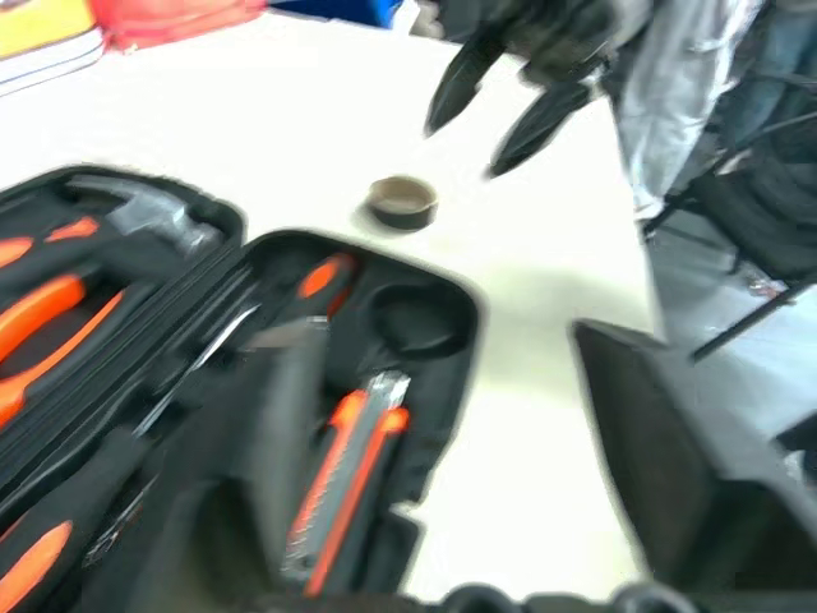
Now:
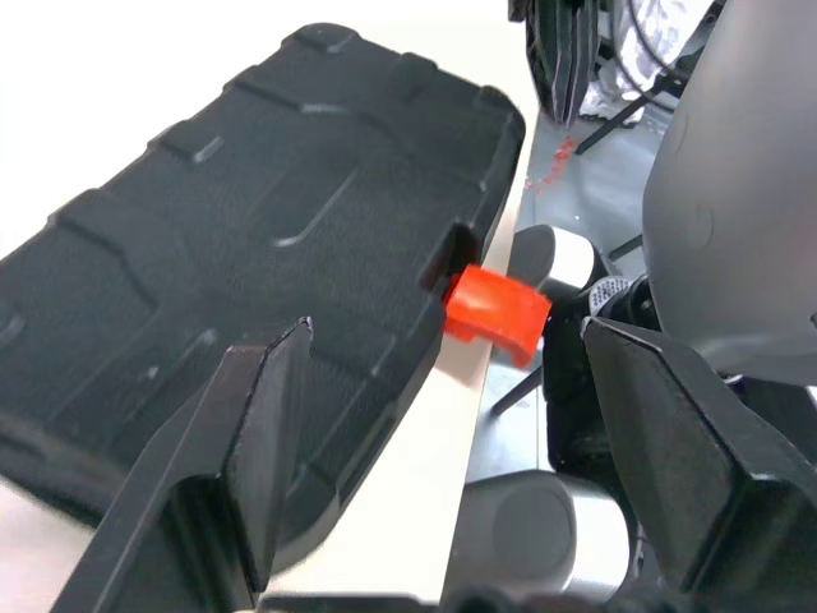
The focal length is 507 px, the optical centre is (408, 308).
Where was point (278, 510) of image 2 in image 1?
on the gripper
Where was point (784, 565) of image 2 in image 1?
on the gripper
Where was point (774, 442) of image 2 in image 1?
on the gripper
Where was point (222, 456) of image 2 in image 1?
on the gripper
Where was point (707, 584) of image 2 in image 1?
on the gripper
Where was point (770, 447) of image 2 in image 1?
on the gripper
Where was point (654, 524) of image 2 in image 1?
on the gripper
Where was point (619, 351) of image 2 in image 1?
on the gripper
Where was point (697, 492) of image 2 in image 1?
on the gripper
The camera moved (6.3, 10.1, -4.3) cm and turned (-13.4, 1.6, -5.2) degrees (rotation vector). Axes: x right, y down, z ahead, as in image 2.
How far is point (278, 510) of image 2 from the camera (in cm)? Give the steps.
In image 1: it moves with the camera, so can't triangulate
Depth ≈ 7.8 cm
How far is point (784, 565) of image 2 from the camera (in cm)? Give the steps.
In image 1: it moves with the camera, so can't triangulate
Depth ≈ 5.8 cm
